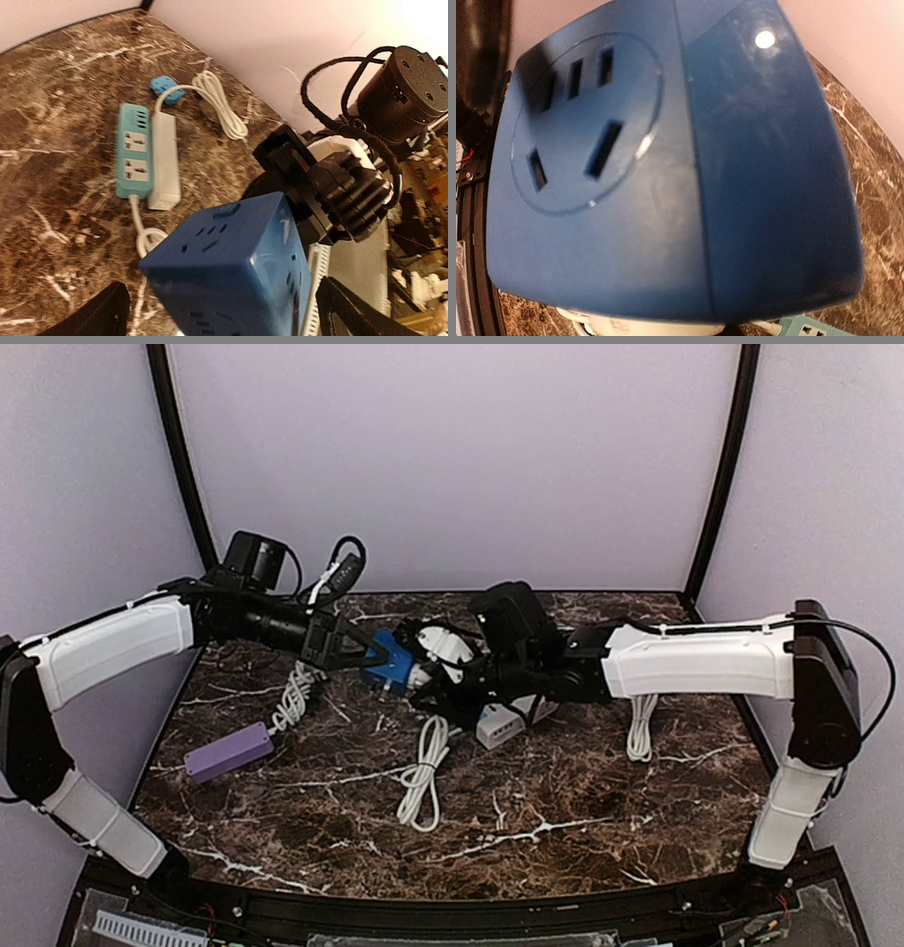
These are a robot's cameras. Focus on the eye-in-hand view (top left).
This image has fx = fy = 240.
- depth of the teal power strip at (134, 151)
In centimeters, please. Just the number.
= 33.9
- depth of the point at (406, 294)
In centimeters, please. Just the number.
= 64.7
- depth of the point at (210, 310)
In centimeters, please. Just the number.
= 8.6
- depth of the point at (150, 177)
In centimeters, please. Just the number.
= 33.2
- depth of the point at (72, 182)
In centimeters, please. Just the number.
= 29.3
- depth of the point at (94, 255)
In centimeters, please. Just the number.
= 26.5
